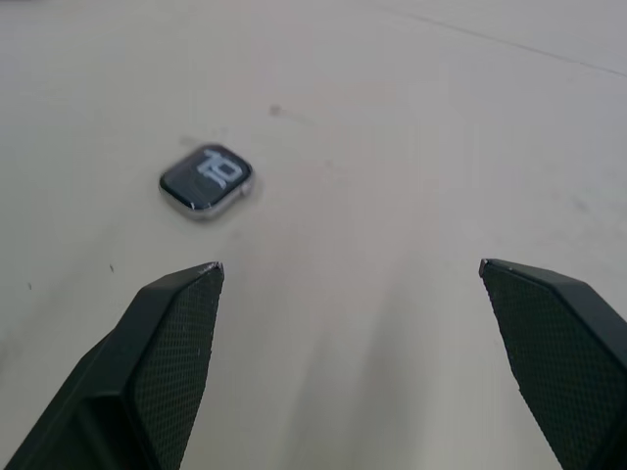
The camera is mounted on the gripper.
- Estimate depth: point (x=397, y=326).
- 15.0 cm
- Point (x=217, y=187) — depth?
- 17.2 cm
- What distance is point (x=343, y=183) from the camera at?
- 18.9 cm
- From this vantage point, how far off is point (x=523, y=269)?
- 8.7 cm
- Calculate the distance from point (x=367, y=286) to point (x=217, y=187).
- 7.8 cm
